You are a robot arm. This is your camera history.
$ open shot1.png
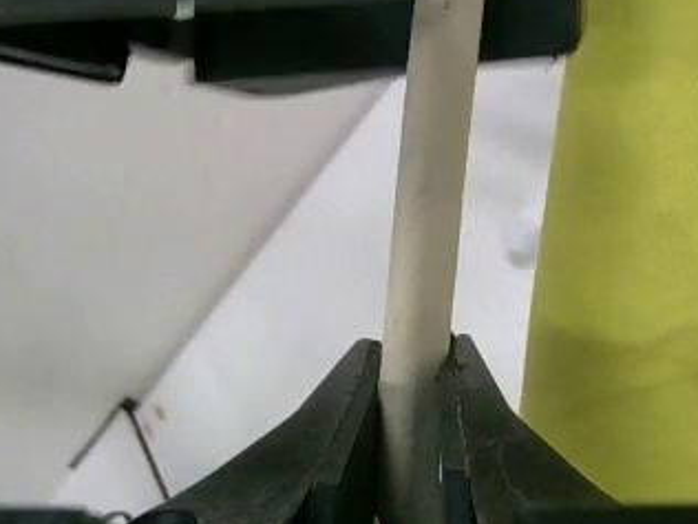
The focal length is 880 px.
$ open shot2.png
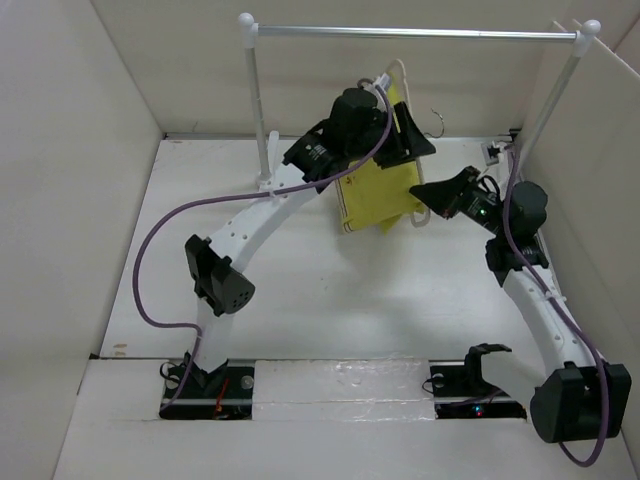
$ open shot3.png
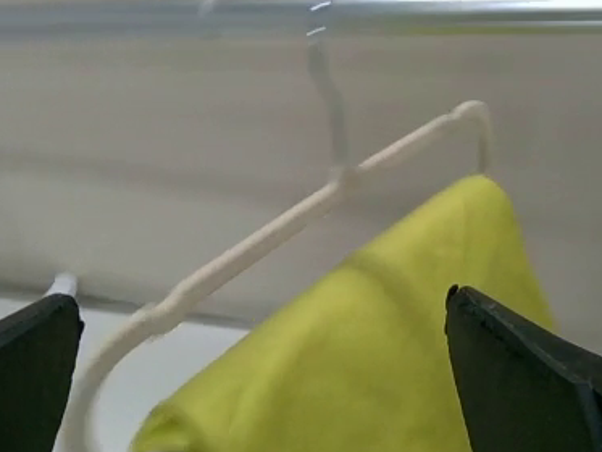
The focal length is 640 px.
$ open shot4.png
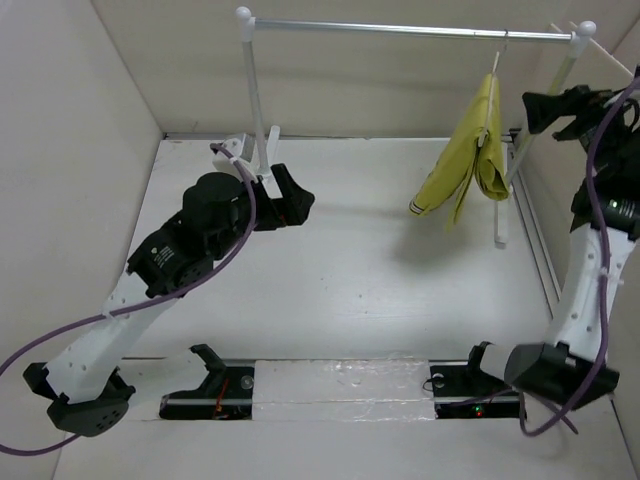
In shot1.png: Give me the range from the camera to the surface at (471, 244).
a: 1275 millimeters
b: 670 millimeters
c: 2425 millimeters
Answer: b: 670 millimeters
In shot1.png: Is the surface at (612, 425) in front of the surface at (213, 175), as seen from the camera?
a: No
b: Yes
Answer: b: Yes
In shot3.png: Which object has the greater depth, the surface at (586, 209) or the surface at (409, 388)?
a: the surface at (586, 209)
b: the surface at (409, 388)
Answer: a: the surface at (586, 209)
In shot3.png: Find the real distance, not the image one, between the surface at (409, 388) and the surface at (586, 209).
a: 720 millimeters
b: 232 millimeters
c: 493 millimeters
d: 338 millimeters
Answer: d: 338 millimeters
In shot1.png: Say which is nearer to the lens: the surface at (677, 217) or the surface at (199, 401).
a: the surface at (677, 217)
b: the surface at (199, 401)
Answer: a: the surface at (677, 217)
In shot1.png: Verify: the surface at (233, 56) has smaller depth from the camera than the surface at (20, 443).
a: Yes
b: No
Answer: a: Yes
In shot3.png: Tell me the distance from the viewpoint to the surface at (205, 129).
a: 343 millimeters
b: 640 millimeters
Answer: b: 640 millimeters
